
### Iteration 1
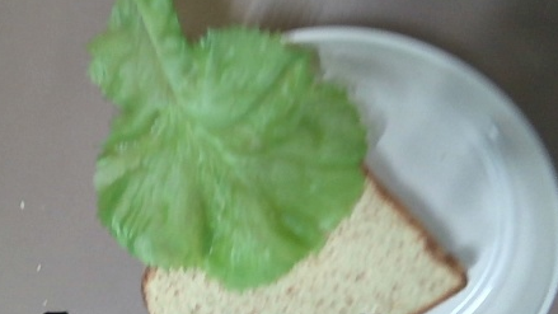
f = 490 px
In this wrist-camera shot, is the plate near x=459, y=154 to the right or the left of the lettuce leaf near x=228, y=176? Right.

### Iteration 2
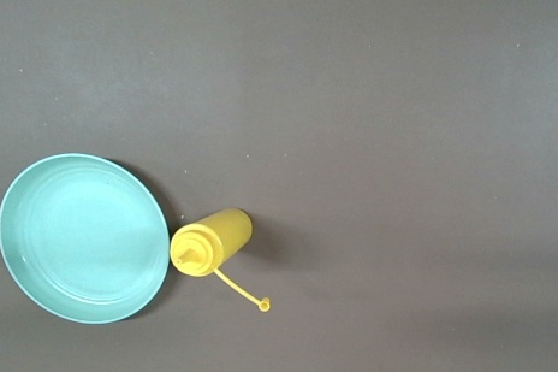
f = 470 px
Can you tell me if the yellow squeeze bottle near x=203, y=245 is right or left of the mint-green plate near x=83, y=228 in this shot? Right.
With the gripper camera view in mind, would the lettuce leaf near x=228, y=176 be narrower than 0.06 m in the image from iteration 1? No.
